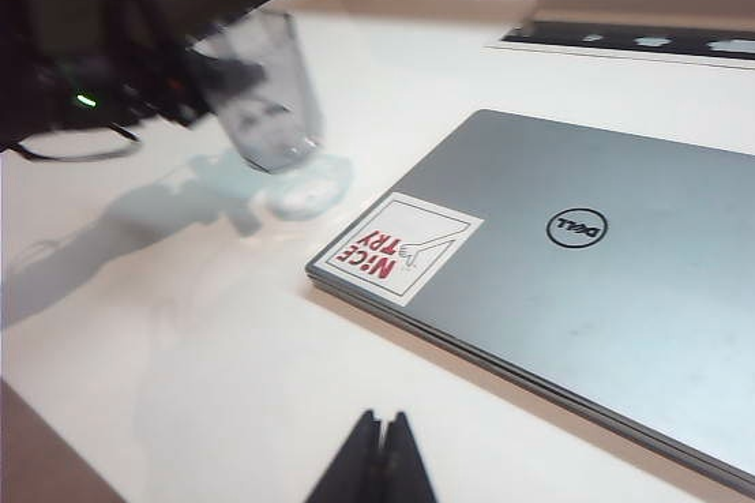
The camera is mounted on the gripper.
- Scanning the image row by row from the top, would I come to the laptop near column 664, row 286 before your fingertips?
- yes
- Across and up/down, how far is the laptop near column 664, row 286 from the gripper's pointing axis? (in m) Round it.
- right by 0.13 meters, down by 0.15 meters
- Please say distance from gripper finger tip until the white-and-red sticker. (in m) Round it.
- roughly 0.35 meters
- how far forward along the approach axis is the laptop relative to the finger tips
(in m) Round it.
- roughly 0.22 meters
